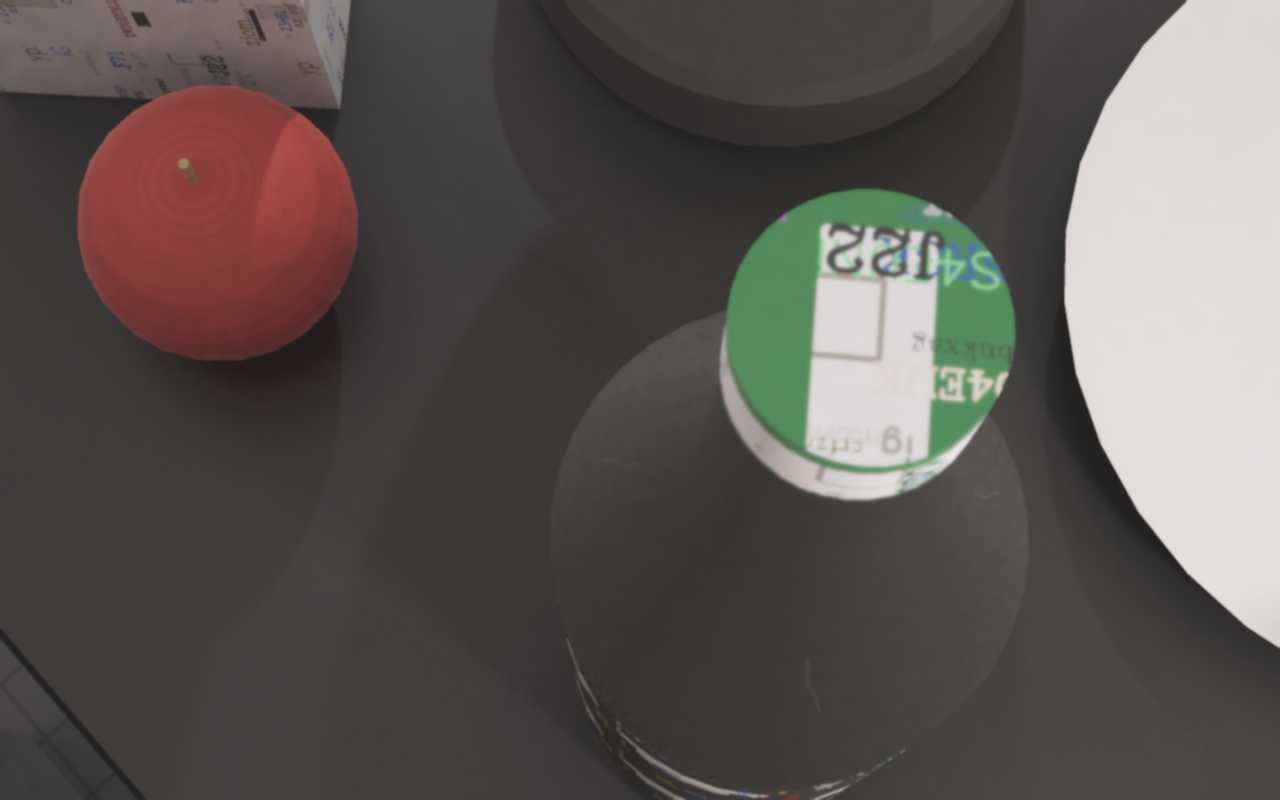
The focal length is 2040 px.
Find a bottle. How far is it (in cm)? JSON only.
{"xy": [798, 513], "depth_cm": 23.9}
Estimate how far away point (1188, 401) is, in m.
0.510
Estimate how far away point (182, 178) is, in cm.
47.0
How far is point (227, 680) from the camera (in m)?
0.503
